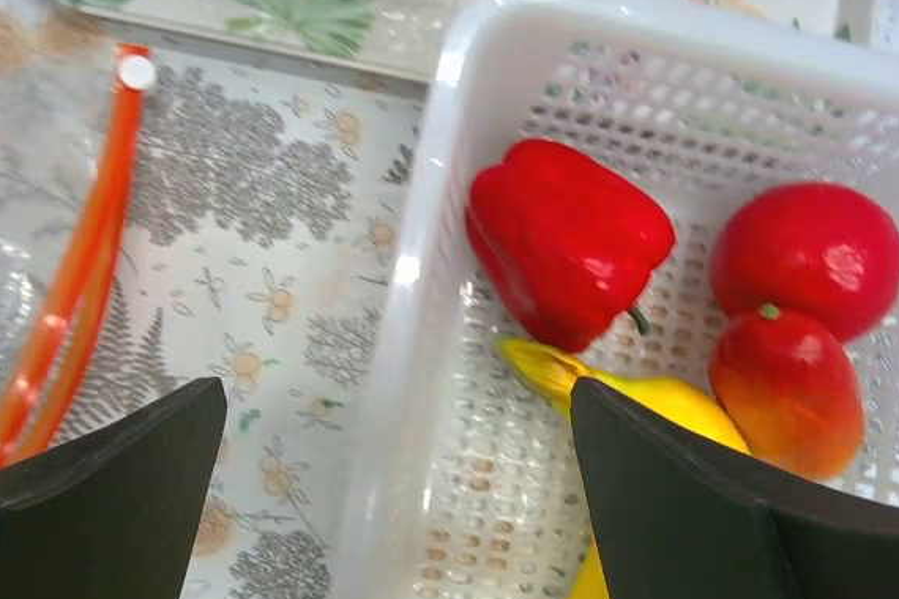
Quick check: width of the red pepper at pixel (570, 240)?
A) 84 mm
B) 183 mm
A
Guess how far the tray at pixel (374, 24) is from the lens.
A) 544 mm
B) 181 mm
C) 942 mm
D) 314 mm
D
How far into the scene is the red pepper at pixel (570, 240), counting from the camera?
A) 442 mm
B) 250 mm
B
